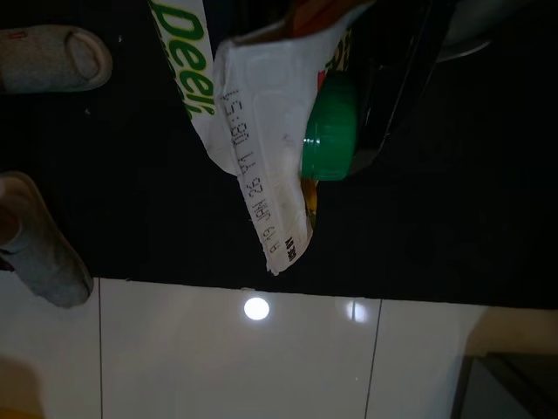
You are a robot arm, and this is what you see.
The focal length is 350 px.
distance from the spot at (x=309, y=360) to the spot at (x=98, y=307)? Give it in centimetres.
Approximately 45.0 centimetres
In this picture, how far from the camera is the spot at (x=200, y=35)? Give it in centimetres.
Approximately 8.4 centimetres
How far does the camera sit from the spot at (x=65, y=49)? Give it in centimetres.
Approximately 55.1 centimetres
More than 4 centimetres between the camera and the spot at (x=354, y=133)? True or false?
True
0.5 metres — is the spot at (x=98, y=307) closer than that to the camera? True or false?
False
